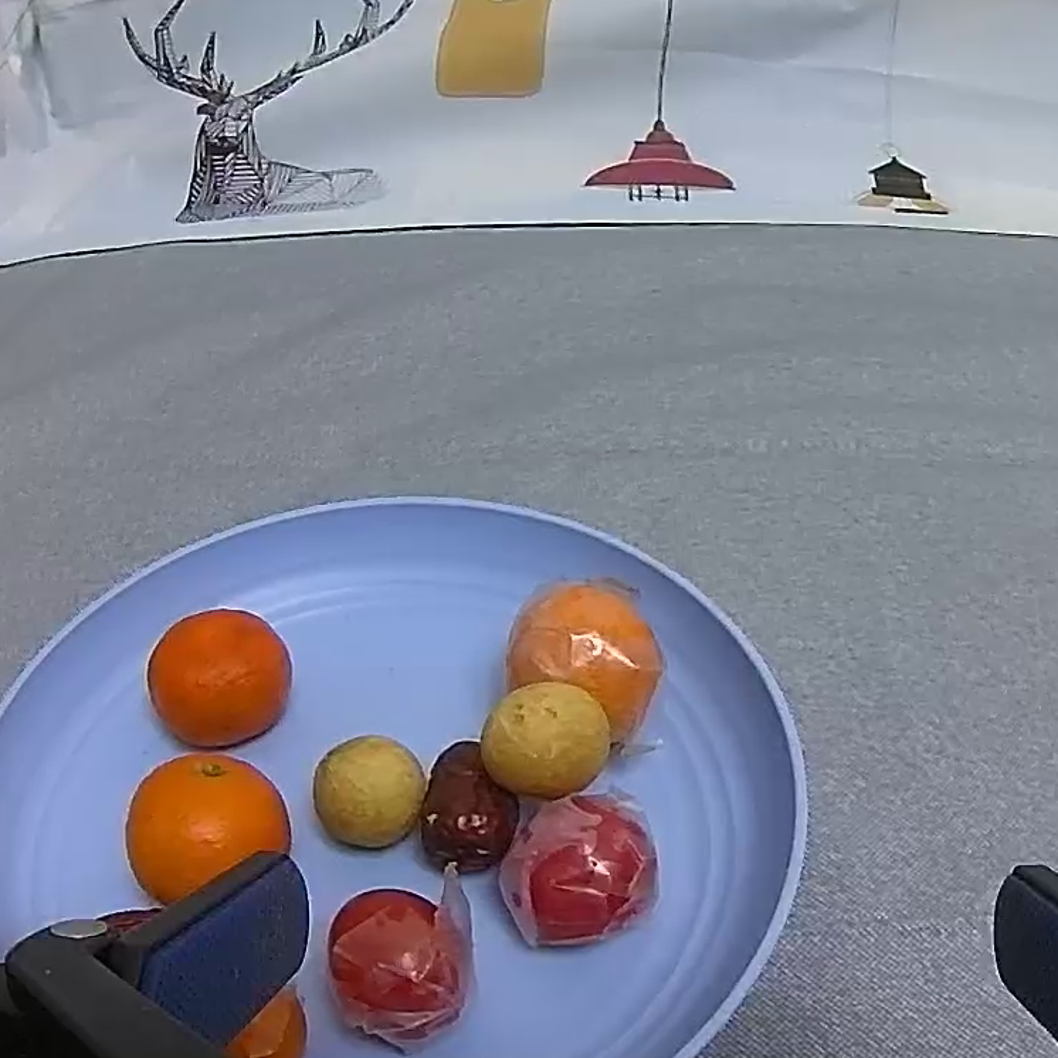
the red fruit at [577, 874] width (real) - 0.032 m.
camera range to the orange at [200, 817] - 0.207 m.
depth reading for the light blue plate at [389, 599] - 0.295 m.
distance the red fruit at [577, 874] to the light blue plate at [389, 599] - 0.118 m.
